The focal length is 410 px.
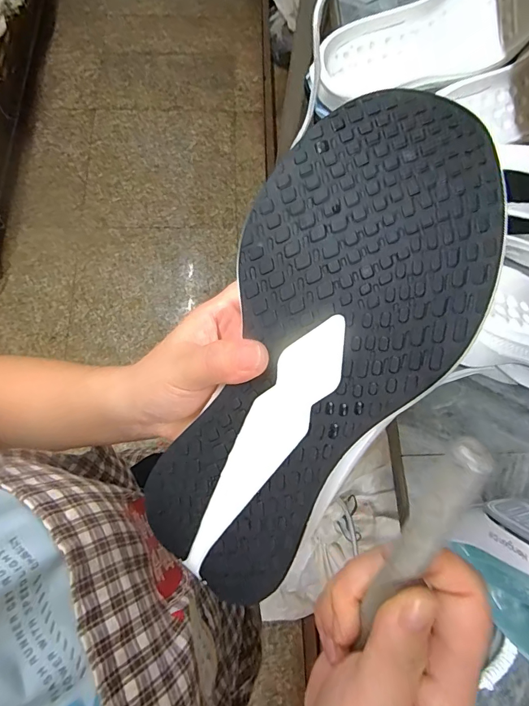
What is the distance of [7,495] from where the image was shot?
0.668 feet

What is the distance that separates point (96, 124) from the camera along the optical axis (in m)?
1.78

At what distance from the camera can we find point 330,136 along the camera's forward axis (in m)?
0.20

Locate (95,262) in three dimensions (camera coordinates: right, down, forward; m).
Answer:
(-0.659, -0.349, 1.561)

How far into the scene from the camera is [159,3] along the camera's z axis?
2102 mm

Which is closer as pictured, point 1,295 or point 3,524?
point 3,524

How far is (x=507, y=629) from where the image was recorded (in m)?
0.37

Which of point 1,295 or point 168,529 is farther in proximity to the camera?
point 1,295

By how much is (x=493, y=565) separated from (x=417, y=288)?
0.28 meters

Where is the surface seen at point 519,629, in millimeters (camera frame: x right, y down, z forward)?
(220, 241, 363)

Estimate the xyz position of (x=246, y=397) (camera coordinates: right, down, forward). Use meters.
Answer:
(-0.010, 0.022, 0.203)

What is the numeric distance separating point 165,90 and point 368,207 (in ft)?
6.81

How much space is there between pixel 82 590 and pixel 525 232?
1.811 feet

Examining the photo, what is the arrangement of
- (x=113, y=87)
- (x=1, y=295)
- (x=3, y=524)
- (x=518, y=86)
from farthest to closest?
(x=113, y=87)
(x=1, y=295)
(x=518, y=86)
(x=3, y=524)

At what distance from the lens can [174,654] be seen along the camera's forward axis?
232mm

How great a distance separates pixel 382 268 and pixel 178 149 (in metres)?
1.84

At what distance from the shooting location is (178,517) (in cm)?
22.2

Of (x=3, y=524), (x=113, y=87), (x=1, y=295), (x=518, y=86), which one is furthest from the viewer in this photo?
(x=113, y=87)

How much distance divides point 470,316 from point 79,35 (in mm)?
2527

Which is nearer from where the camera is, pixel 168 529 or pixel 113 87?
pixel 168 529

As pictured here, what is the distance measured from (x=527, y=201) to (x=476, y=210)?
34.4 centimetres

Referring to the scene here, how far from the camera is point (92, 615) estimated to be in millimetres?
198

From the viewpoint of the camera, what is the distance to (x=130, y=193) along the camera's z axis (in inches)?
66.30
